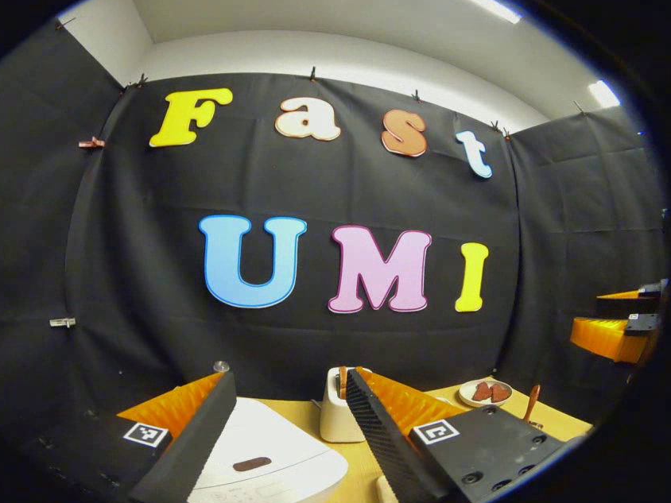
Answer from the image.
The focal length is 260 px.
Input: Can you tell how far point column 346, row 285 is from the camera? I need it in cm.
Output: ~78.1 cm.
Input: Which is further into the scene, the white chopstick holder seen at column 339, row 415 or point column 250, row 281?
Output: Point column 250, row 281.
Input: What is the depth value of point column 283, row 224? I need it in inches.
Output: ~29.7 in.
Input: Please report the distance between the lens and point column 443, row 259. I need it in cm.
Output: ~87.4 cm.
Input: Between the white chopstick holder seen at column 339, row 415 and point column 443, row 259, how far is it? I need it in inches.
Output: ~26.7 in.
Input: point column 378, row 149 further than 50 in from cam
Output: No.
